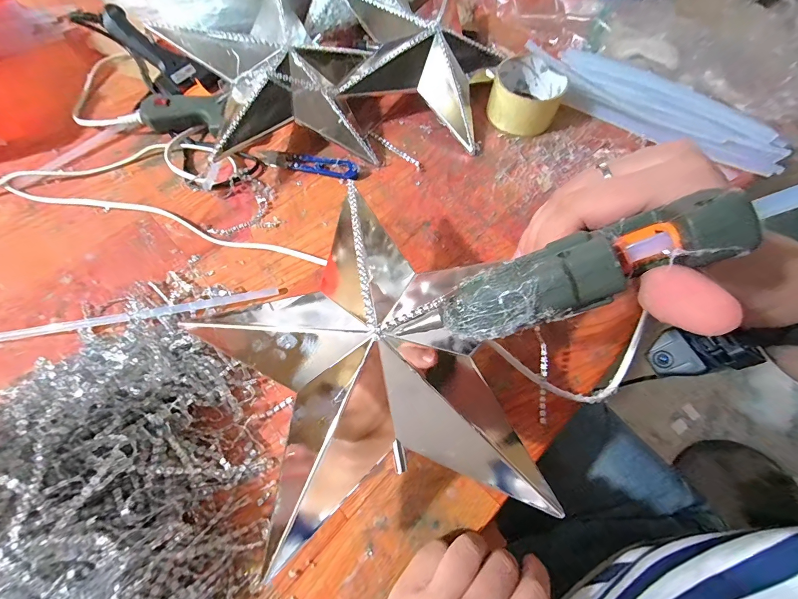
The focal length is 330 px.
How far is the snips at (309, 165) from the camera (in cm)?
37.1
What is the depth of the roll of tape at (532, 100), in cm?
39.4
